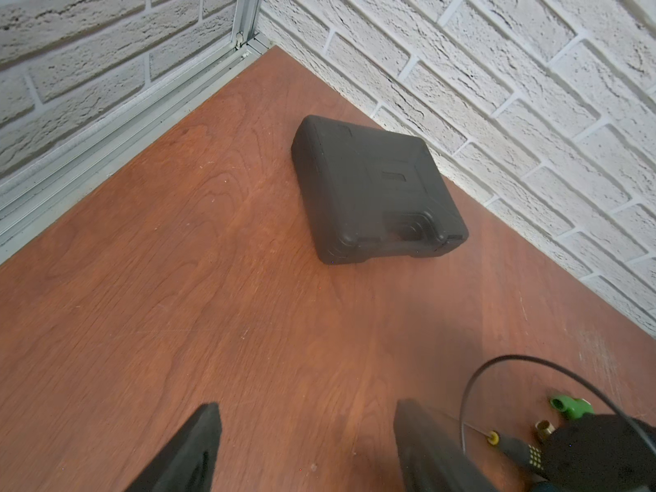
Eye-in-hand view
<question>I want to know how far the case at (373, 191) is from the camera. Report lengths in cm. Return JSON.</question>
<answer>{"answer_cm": 35.8}</answer>
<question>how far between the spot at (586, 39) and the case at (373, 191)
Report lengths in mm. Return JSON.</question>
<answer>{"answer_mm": 371}</answer>
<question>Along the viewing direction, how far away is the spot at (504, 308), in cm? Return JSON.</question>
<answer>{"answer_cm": 48.6}</answer>
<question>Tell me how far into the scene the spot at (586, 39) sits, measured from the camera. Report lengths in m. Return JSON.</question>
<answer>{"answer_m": 0.415}</answer>
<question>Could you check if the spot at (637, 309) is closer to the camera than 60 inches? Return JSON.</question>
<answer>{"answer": true}</answer>
